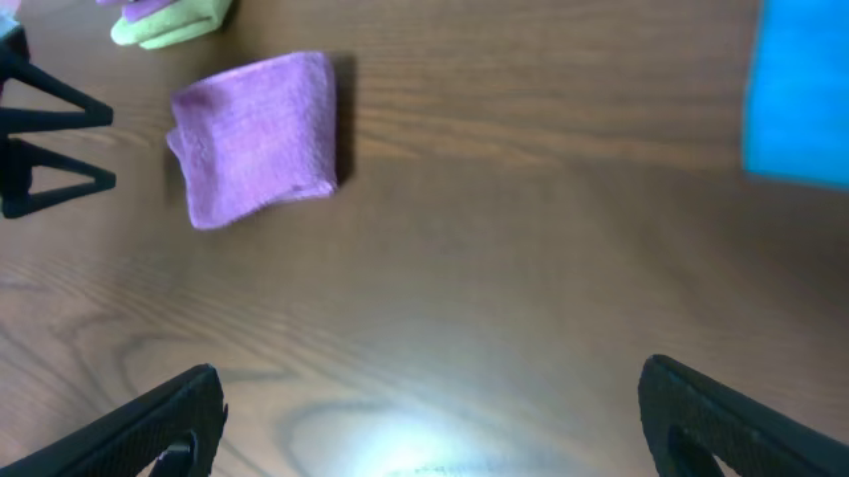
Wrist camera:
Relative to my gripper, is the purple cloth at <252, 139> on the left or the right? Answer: left
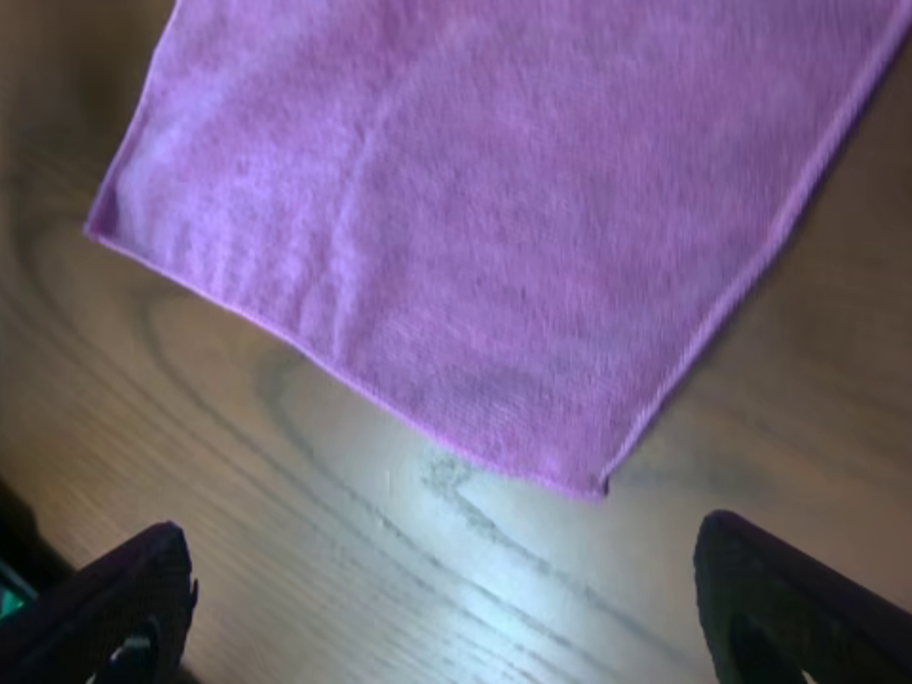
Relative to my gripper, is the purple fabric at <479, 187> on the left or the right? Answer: right
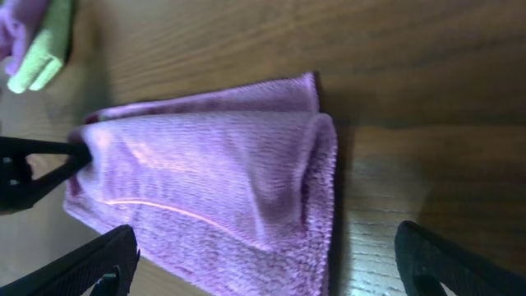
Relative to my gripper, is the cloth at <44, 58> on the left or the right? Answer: left
